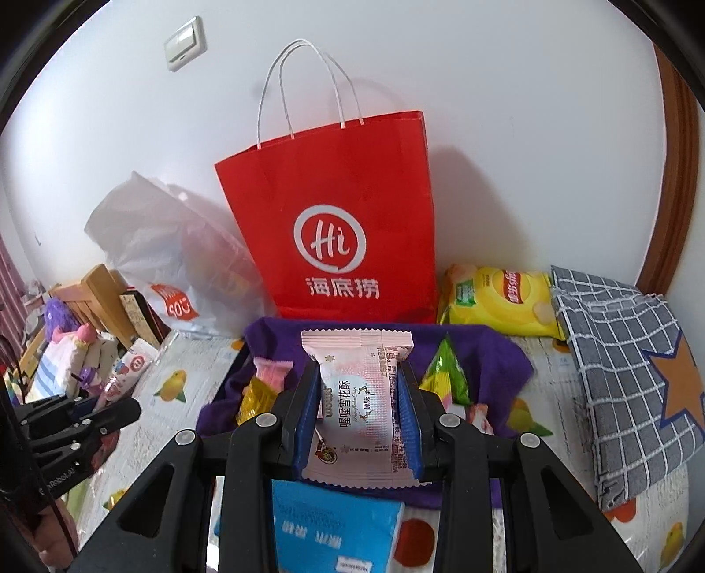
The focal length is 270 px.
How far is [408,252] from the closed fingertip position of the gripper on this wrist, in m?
0.175

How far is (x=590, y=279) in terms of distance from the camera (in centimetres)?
32.9

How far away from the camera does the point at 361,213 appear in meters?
0.257

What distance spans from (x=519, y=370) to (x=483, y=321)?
0.264 feet

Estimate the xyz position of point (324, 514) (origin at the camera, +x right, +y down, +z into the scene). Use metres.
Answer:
(-0.026, 0.167, 0.162)

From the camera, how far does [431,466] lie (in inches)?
2.54

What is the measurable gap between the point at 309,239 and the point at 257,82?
10.32 inches

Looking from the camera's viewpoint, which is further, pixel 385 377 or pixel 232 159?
pixel 232 159

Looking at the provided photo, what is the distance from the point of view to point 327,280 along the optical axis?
32.7cm

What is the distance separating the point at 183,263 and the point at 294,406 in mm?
324

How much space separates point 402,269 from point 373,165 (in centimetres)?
11.6

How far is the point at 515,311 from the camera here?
31.4 centimetres

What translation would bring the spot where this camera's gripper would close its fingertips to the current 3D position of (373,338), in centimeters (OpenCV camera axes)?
(0.6, -1.8, 0.1)

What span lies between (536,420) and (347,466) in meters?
0.248

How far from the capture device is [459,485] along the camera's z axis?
51mm

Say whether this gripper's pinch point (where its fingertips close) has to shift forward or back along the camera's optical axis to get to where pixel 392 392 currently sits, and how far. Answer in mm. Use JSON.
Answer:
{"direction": "back", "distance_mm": 24}

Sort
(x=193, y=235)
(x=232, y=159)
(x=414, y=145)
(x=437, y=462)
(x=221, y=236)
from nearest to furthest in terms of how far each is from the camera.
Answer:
(x=437, y=462) < (x=414, y=145) < (x=232, y=159) < (x=193, y=235) < (x=221, y=236)

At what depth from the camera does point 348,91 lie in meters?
0.277

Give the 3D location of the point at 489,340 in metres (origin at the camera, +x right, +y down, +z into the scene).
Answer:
(0.157, 0.048, 0.294)

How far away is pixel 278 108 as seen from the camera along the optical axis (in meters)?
0.303

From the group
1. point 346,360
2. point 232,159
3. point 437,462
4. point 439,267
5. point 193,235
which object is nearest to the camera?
point 437,462

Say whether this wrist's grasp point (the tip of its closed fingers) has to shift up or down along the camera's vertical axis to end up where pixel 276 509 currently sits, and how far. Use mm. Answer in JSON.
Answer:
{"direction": "down", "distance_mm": 136}

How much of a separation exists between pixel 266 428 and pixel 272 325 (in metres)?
0.332

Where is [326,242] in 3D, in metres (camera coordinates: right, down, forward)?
(-0.035, -0.063, 0.290)

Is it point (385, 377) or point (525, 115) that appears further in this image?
point (525, 115)

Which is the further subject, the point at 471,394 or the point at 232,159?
the point at 471,394

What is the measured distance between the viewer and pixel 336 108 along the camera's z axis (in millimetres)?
296
